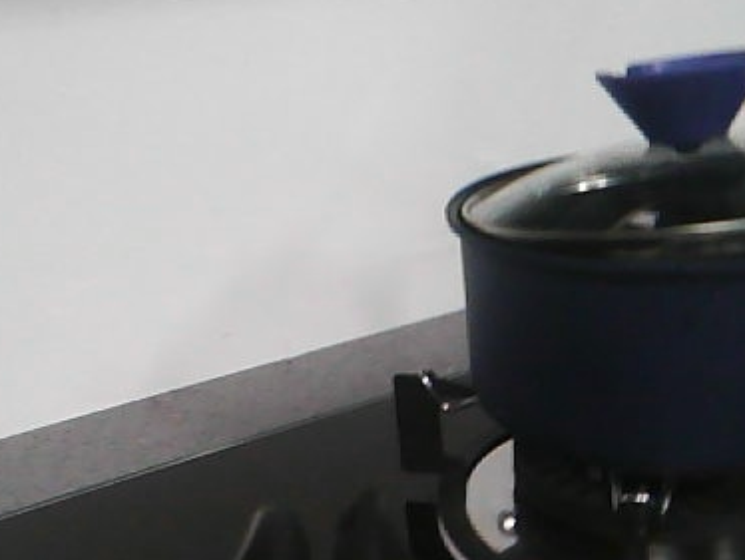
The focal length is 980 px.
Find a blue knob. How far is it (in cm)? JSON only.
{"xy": [684, 98], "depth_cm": 34.1}
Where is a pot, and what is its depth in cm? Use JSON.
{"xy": [660, 349], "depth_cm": 31.3}
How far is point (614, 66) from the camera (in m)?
0.688
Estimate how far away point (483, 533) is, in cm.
41.2
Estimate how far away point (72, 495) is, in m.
0.496
